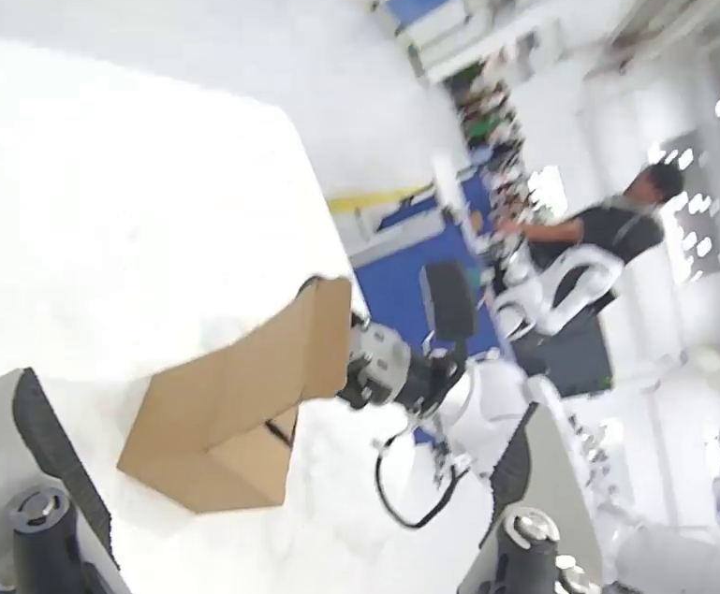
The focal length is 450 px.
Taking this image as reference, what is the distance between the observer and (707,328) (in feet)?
21.859

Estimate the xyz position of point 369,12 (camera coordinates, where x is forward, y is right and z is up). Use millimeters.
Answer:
(5585, 78, 3129)

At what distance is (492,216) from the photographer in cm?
318.6

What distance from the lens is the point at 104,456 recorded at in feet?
0.829

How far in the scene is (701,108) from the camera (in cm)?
687.1

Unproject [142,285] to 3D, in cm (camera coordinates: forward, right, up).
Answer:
(33.7, -16.9, 1.1)

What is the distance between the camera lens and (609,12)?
7179 millimetres

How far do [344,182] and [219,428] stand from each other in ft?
9.897

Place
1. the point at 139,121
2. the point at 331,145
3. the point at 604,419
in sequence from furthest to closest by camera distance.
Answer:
the point at 604,419, the point at 331,145, the point at 139,121

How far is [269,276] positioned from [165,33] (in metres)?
1.754

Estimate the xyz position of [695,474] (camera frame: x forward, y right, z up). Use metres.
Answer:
(5.839, 4.285, -2.234)

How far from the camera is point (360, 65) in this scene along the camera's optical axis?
179.83 inches

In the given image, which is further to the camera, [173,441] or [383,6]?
[383,6]

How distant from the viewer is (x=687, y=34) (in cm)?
705.3

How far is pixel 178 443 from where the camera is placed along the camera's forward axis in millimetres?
249

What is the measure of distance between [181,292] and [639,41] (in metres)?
8.695

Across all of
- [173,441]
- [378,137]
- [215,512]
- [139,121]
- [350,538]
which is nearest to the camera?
[173,441]

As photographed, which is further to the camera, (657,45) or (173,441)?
(657,45)

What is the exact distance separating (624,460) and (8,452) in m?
7.366

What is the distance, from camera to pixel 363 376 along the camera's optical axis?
1.272 ft

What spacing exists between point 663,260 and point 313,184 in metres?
6.907

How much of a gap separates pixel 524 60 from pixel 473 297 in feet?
26.873

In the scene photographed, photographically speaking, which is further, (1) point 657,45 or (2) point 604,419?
(1) point 657,45
